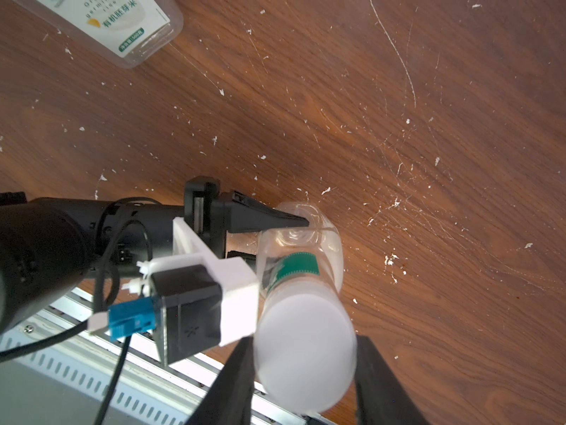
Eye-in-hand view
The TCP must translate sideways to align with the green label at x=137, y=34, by 14.9 centimeters left.
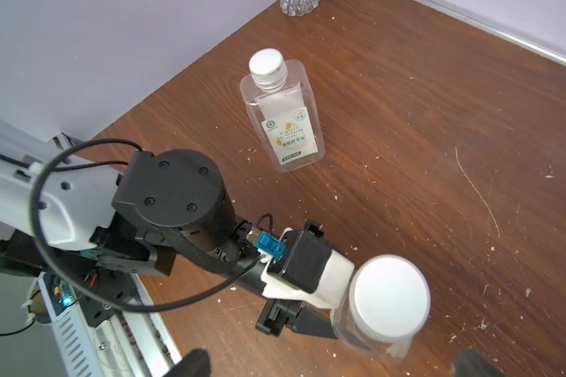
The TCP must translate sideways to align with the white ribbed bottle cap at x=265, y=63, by 6.4 centimeters left.
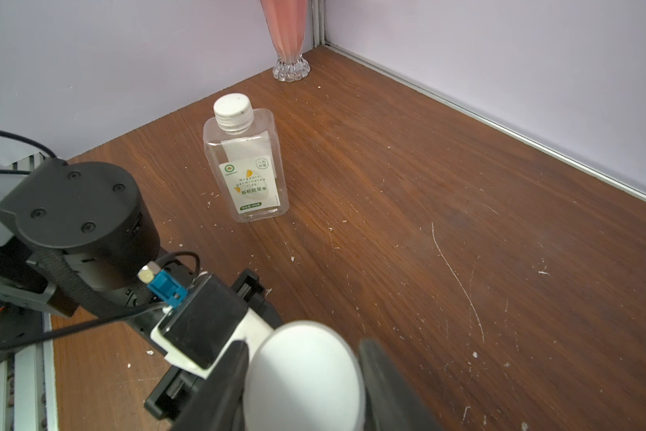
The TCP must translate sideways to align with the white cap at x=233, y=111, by 6.3 centimeters left.
